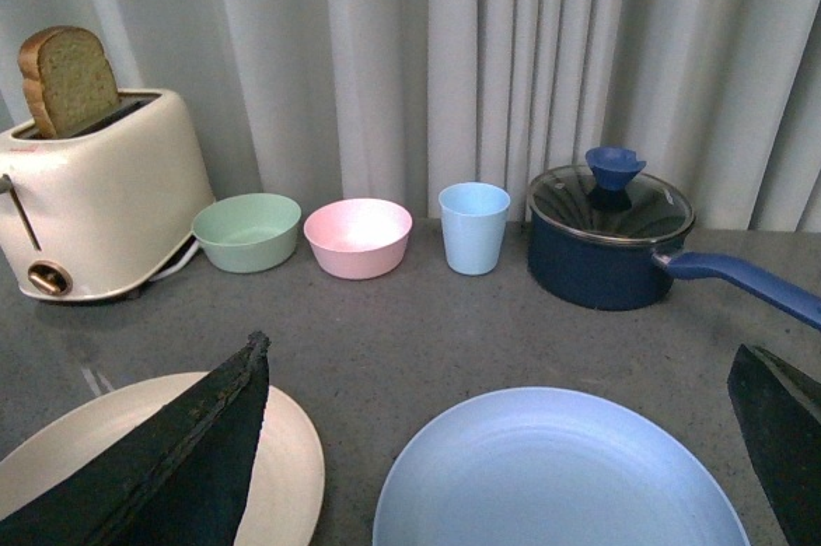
How much space is there between your fingertips and the long handle near (814, 311), in meters? Just the number. 0.413
